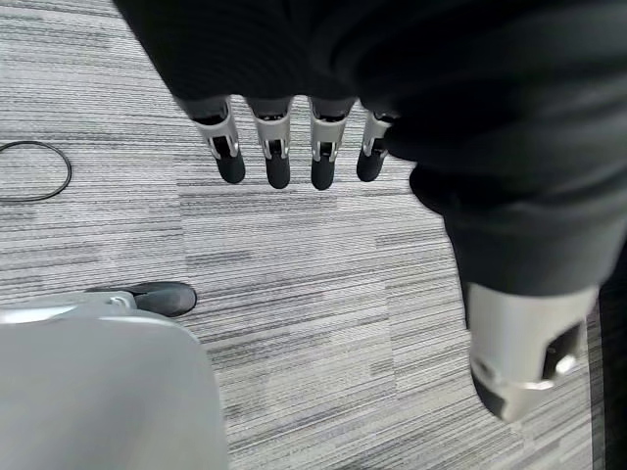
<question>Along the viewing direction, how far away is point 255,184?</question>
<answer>Approximately 67.0 cm.</answer>
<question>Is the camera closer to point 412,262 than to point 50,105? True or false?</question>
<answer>False.</answer>
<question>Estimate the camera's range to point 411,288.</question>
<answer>About 83.9 cm from the camera.</answer>
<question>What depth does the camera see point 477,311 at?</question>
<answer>7.9 cm from the camera.</answer>
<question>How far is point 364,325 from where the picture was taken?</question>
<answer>The depth is 78.0 cm.</answer>
